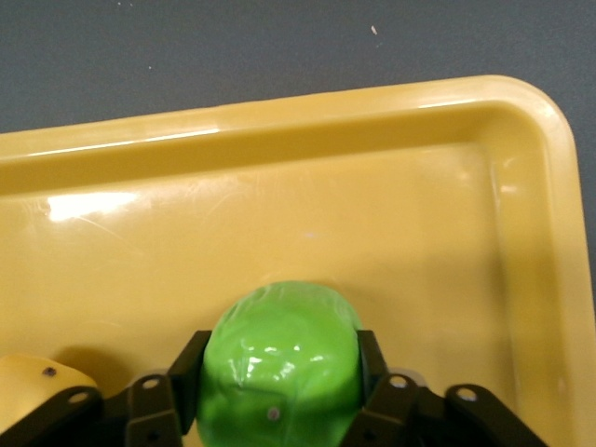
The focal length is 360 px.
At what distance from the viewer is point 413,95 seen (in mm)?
164

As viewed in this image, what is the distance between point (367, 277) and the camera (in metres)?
0.188

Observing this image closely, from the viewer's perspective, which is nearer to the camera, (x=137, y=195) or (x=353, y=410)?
(x=353, y=410)

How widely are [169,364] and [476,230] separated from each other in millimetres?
176

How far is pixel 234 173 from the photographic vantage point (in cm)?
19.0

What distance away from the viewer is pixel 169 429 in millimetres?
87

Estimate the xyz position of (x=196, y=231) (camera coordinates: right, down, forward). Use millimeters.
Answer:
(-55, 3, 190)

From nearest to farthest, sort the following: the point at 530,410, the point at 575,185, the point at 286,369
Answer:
the point at 286,369
the point at 575,185
the point at 530,410

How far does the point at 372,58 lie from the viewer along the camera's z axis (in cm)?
19.1

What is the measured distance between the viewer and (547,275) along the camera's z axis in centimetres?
16.6

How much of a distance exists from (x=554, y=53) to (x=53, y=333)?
0.305 metres

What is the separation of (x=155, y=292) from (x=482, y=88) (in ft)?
0.621

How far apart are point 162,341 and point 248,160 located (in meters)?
0.106

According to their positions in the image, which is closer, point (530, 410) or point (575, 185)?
point (575, 185)

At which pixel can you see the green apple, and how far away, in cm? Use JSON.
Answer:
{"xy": [278, 363], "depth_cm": 12.3}

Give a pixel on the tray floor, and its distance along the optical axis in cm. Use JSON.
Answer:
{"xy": [278, 214], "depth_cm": 18.9}

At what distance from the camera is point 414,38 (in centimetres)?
19.0

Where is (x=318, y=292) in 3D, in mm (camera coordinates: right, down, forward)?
(8, 29, 153)

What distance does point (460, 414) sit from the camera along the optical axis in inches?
3.88
